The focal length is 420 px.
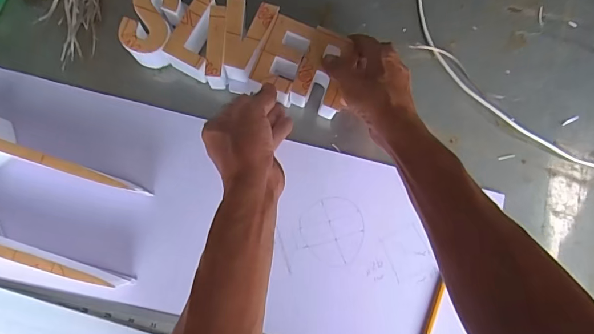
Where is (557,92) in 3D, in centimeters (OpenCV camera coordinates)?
(32.0, -9.1, 51.4)

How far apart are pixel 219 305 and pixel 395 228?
0.238 meters

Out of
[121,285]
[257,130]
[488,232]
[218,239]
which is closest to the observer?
[488,232]

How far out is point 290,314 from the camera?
46.2cm

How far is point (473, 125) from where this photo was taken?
0.508m

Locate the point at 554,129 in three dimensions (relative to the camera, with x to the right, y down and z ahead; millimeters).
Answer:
(313, -45, 509)

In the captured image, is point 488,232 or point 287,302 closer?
point 488,232

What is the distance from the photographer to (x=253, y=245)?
33.4 cm

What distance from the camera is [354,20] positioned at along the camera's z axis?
519 mm

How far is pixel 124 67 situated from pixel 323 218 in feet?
1.005

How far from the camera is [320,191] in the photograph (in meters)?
0.480

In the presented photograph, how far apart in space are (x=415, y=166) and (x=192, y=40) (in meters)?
0.283

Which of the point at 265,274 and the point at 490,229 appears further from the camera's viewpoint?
the point at 265,274

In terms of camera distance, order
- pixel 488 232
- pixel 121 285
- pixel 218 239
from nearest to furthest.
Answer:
pixel 488 232
pixel 218 239
pixel 121 285

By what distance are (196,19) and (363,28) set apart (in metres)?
0.201

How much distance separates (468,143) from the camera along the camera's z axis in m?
0.508

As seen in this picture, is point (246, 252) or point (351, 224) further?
point (351, 224)

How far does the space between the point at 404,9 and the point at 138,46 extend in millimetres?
321

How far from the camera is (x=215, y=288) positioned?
1.023 feet

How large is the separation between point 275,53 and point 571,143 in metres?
0.369

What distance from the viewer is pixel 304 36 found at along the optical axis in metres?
0.467

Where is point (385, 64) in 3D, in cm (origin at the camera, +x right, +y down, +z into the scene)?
(8.4, -9.7, 39.6)

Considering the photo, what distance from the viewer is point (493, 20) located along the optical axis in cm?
52.8
